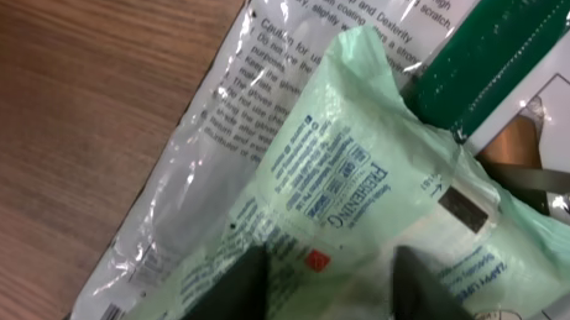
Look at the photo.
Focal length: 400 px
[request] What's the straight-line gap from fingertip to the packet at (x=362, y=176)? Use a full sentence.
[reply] The packet at (x=362, y=176) sits 1.0 in from the gripper's fingertips.
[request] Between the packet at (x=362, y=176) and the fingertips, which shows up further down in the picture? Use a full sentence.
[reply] In the picture, the fingertips appear further down.
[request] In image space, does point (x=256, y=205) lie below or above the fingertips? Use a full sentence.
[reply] In the picture, point (x=256, y=205) is above the fingertips.
